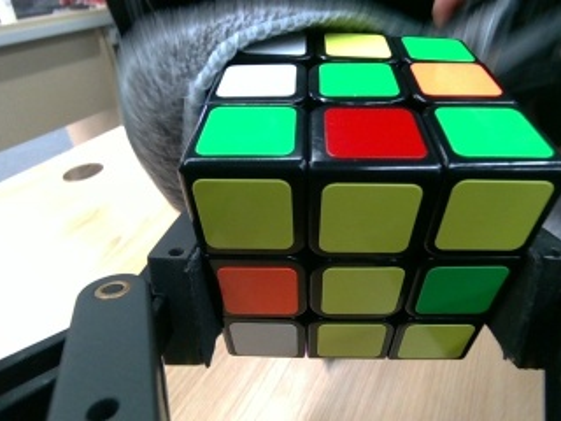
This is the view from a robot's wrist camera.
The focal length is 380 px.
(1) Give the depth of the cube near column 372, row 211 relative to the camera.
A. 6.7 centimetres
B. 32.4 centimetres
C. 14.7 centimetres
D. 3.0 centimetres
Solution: A.
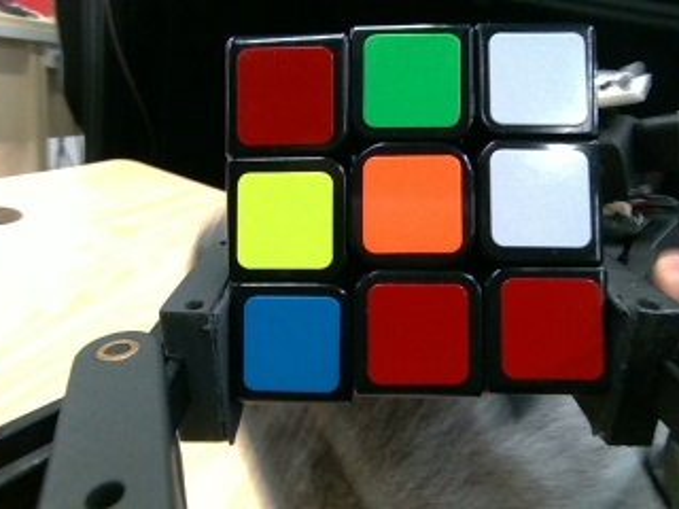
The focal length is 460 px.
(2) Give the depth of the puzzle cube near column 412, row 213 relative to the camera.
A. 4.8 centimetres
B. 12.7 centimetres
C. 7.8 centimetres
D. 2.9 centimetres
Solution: C.
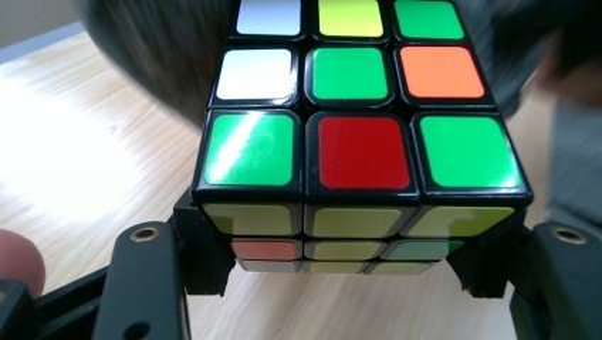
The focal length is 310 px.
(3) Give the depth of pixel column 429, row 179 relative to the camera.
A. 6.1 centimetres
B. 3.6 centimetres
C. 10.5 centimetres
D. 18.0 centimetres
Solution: A.
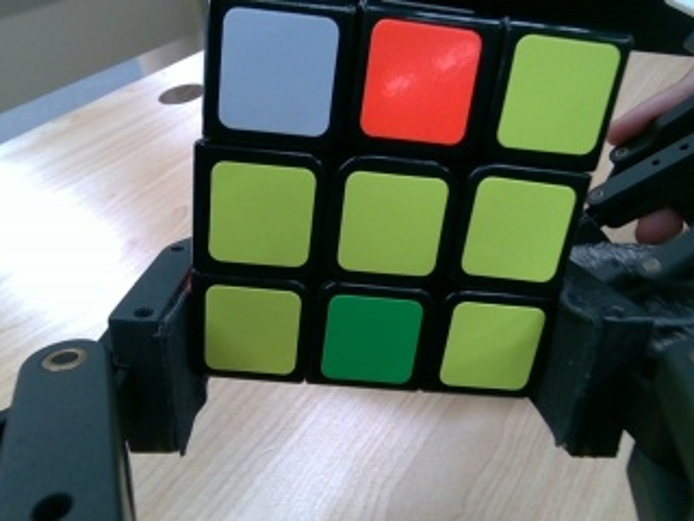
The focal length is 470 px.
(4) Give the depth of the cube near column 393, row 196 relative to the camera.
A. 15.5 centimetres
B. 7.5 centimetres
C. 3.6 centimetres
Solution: B.
